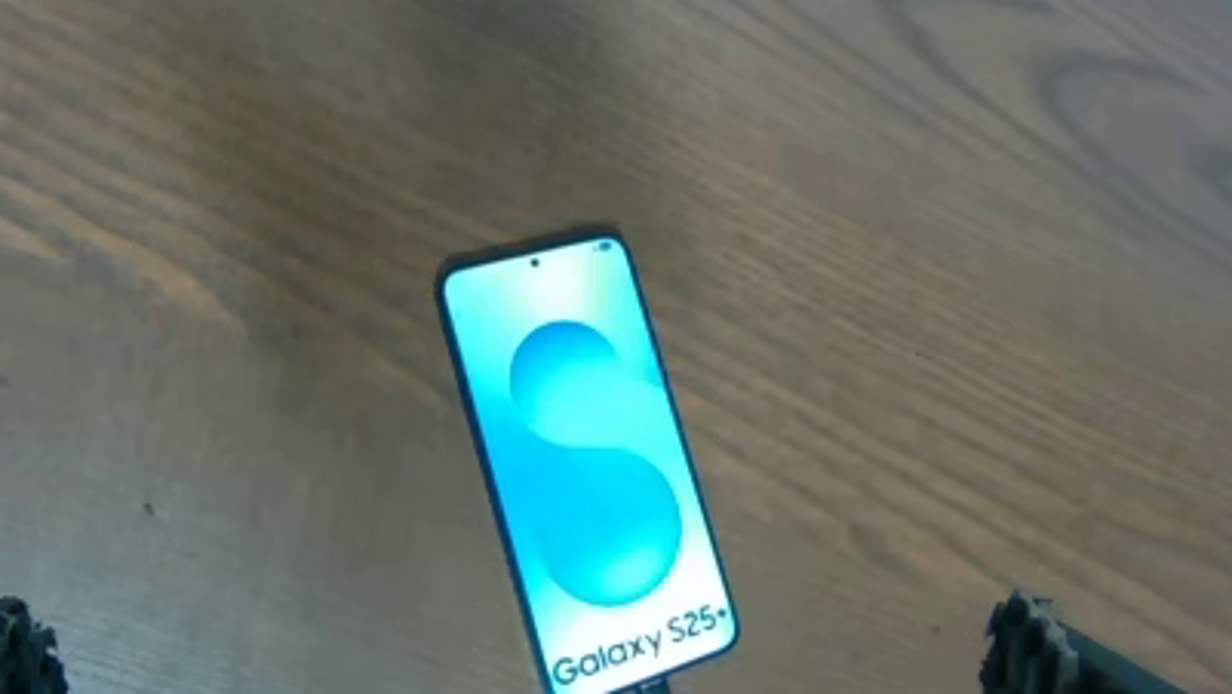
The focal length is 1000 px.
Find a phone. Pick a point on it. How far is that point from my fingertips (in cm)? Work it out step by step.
Where the fingertips would meet: pixel (520, 674), depth ≈ 9.5 cm
Phone: pixel (560, 370), depth ≈ 36.0 cm
Ahead = object depth - fingertip depth = 36.0 - 9.5 = 26.5 cm
Right of the fingertips ≈ 1.2 cm
Down from the fingertips ≈ -1.6 cm
Distance = √(ahead² + right² + down²) = √(26.5² + 1.2² + (-1.6)²) = 26.6 cm
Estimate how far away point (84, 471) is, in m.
0.311
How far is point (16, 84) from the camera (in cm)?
32.8
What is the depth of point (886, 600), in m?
0.389
